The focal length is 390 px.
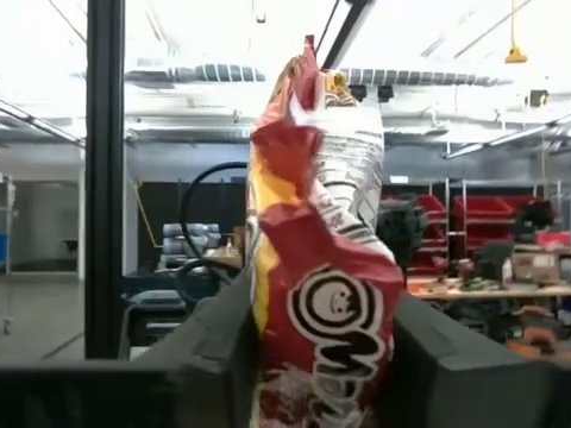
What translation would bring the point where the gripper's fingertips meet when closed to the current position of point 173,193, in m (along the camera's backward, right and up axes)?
(-4.378, -1.342, 0.266)

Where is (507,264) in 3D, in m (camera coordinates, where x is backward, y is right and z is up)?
(-3.312, 1.841, -0.422)

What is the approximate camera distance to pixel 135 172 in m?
4.504

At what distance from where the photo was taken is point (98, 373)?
0.111ft

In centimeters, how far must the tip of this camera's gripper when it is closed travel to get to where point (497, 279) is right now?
358.6

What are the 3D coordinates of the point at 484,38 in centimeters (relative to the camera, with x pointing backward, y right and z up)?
(-371.9, 186.1, 164.7)

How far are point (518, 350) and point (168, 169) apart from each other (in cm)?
381.3

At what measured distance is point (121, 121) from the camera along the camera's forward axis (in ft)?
1.478

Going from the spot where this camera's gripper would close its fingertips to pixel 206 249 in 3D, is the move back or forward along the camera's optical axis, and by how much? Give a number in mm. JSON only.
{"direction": "forward", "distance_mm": 2750}

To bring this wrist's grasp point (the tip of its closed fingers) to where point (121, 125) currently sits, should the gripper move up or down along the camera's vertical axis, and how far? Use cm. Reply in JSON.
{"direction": "up", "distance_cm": 12.6}

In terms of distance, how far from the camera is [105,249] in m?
0.441

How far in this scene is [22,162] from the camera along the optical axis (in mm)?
4445

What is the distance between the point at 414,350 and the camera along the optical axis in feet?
0.211

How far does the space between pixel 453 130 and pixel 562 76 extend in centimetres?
112.2

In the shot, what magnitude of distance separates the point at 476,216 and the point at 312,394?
493.2 centimetres

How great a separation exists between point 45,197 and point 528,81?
570.5 cm

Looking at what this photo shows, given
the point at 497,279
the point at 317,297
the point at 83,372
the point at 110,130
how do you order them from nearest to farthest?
the point at 83,372 → the point at 317,297 → the point at 110,130 → the point at 497,279

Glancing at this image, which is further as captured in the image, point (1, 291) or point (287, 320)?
point (1, 291)

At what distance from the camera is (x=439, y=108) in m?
4.589

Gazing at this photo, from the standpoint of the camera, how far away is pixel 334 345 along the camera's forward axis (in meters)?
0.074

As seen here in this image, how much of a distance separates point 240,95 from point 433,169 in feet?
8.048

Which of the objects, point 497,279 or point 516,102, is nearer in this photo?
point 497,279

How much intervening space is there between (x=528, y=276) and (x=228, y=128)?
3362 millimetres

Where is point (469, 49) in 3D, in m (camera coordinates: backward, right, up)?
(-3.853, 1.781, 1.605)

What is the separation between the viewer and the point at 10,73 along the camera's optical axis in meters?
3.827

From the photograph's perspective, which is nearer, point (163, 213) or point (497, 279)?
point (497, 279)

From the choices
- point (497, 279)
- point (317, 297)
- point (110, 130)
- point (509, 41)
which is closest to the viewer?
point (317, 297)
